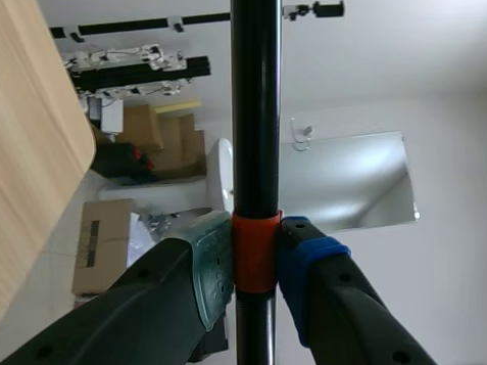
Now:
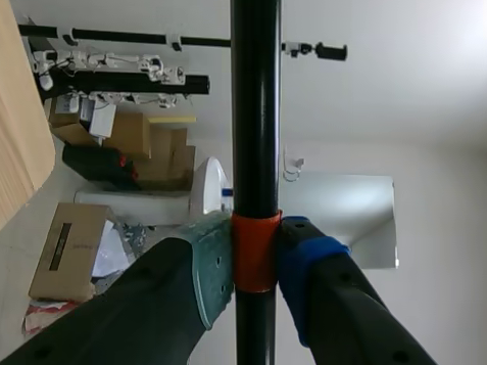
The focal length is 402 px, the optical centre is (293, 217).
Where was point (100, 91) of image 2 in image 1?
[105, 88]
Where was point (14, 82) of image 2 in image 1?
[51, 73]
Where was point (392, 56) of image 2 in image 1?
[387, 8]
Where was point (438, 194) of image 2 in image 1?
[450, 143]
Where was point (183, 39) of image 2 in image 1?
[184, 19]
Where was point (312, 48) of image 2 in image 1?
[310, 8]
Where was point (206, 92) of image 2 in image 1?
[208, 73]
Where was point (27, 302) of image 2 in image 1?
[71, 299]
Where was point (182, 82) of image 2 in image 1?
[183, 66]
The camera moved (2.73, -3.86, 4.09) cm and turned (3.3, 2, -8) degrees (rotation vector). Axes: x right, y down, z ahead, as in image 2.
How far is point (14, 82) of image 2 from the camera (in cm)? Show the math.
Match in image 1: (51, 73)
Lens distortion: small
Without the rotation = (51, 73) rotated by (-3.3, -2, 8) degrees = (58, 63)
Disparity in x = 58 - 14 = 44 px
Pixels from centre = 58 - 293 = -235 px
Depth = (focal length * move right - pixels from centre * move ahead) / disparity = (402 * 2.73 - (-235) * 4.09) / 44 = (1097.46 - (-961.15)) / 44 = 2058.61 / 44 = 46.8 cm
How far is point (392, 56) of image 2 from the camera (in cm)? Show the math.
Match in image 1: (387, 8)
Lens distortion: small
Without the rotation = (387, 8) rotated by (-3.3, -2, 8) degrees = (396, 52)
Disparity in x = 396 - 392 = 4 px, too small to triangulate
Estimated depth ≈ 172.2 cm
